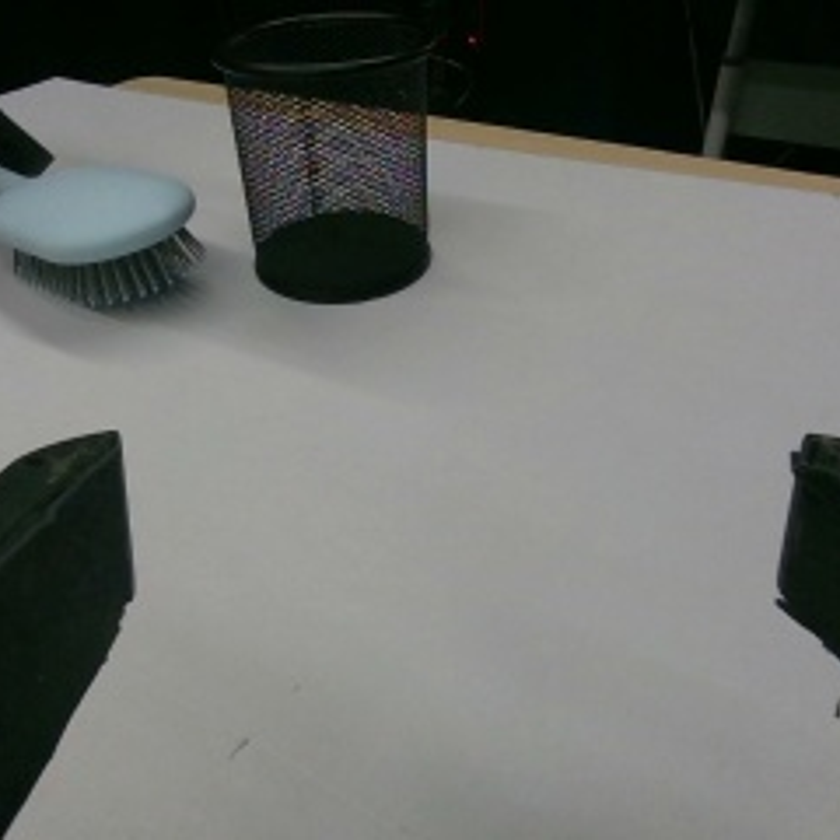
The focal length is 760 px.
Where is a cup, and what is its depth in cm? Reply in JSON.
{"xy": [323, 71], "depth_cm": 26.8}
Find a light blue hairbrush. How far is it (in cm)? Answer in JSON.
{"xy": [85, 218], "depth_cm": 30.9}
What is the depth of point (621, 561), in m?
0.215
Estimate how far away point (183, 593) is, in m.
0.214
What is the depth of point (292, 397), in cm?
28.1
